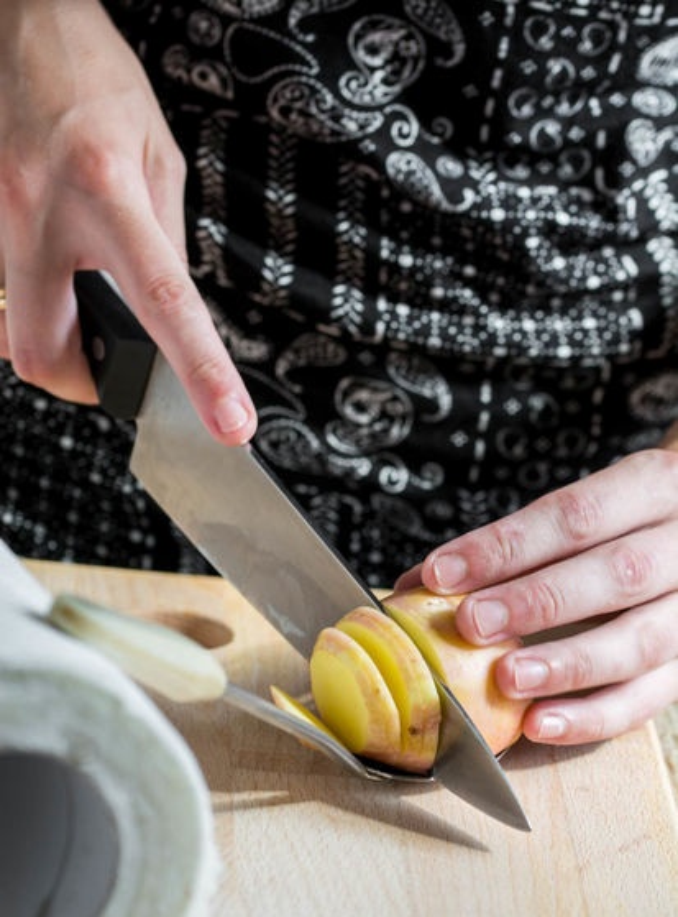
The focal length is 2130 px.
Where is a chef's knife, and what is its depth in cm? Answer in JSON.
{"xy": [251, 518], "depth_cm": 68.9}
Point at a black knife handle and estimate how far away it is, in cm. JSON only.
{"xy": [114, 345], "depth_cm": 68.6}
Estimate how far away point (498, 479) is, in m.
0.825
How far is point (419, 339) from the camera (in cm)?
78.3
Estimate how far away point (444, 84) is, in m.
0.755
